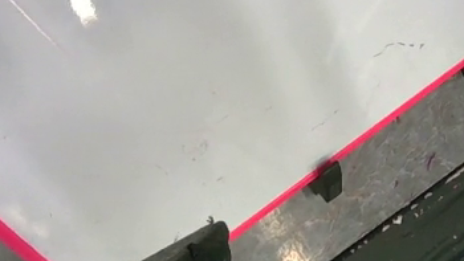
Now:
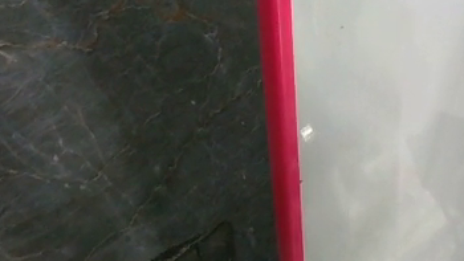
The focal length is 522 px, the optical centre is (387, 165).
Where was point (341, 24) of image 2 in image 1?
out of view
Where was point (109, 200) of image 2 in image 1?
out of view
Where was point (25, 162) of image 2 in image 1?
out of view
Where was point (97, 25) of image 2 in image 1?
out of view
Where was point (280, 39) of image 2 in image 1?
out of view
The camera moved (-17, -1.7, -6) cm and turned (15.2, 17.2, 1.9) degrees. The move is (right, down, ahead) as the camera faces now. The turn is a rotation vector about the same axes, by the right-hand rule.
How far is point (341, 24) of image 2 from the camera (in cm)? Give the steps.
Match in image 1: out of view, so can't triangulate
Depth by eye ≈ 12.8 cm
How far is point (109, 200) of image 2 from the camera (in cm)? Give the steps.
Match in image 1: out of view, so can't triangulate
Depth by eye ≈ 21.8 cm
